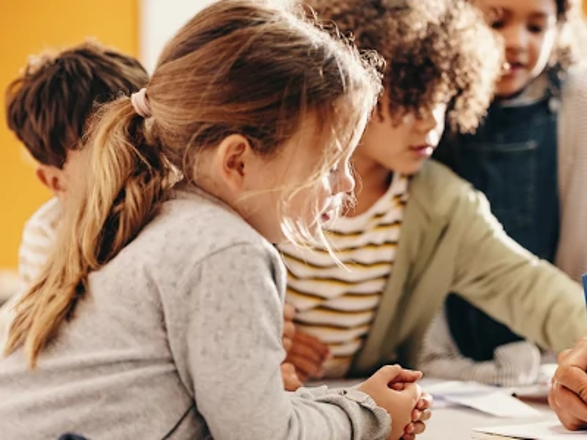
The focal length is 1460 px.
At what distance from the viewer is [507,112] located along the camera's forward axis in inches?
86.7

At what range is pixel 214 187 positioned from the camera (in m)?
1.23

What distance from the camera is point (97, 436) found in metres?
1.11

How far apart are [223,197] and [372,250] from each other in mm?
616

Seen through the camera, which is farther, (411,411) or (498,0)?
(498,0)

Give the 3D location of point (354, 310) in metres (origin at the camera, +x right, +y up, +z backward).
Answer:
(0.08, -0.11, -1.82)

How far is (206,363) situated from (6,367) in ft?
0.60

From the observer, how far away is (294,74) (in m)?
1.19

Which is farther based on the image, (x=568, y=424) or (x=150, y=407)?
(x=568, y=424)

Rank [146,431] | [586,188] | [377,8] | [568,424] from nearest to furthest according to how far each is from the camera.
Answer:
[146,431] → [568,424] → [377,8] → [586,188]

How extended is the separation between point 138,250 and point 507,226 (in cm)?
116

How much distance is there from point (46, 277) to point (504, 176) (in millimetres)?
1121

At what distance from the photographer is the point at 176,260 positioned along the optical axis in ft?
3.66

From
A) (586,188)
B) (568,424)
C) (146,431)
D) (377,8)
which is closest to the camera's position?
(146,431)

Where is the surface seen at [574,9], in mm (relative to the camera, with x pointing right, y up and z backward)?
(441, 332, -2271)

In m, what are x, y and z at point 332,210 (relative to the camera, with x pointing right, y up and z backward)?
(0.04, 0.01, -1.35)

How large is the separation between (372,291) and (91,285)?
708mm

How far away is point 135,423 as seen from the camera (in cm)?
112

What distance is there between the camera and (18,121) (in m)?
1.93

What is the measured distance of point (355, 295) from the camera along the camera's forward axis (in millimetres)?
1819

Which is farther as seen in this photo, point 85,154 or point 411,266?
point 411,266

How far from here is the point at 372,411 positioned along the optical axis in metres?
1.23
